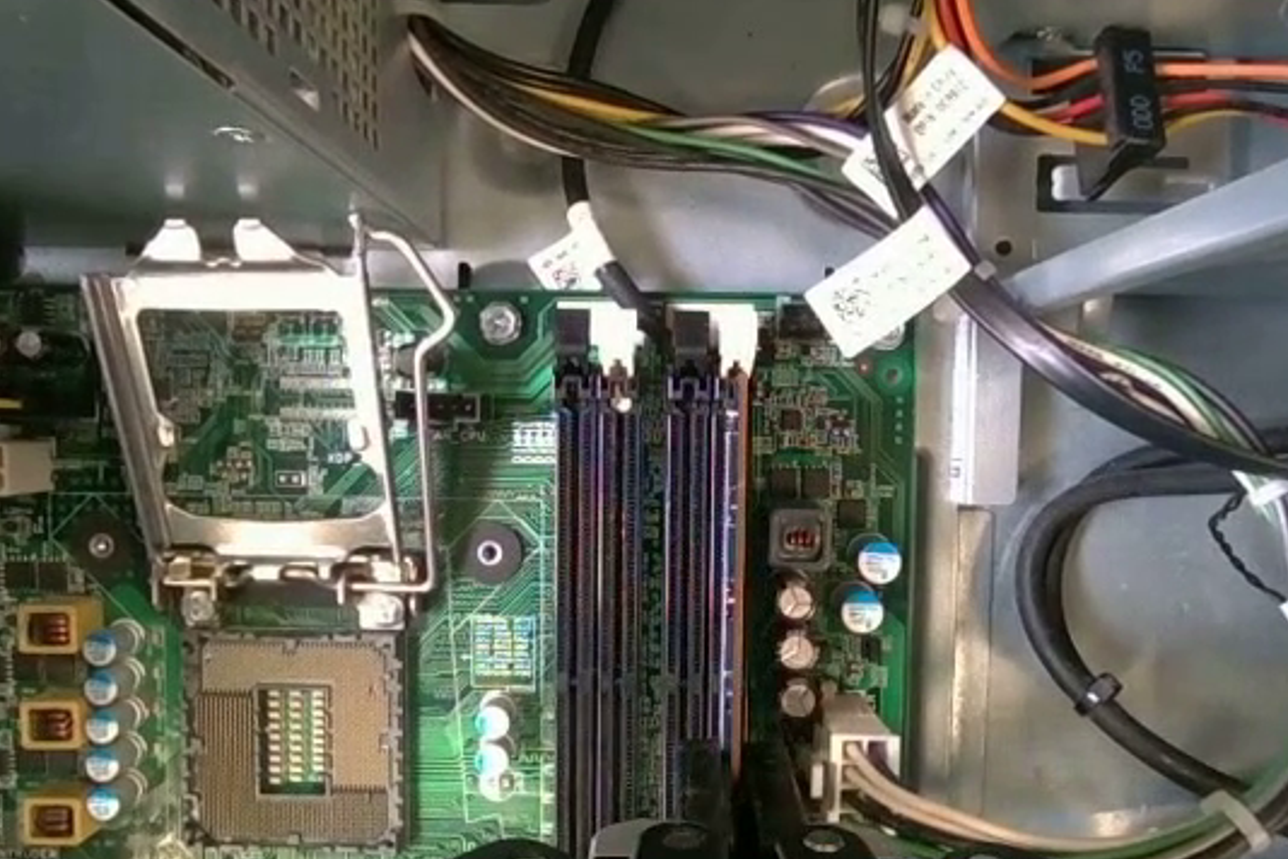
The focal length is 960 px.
breadth of the bare processor socket: 0.040m
depth of the bare processor socket: 0.183m
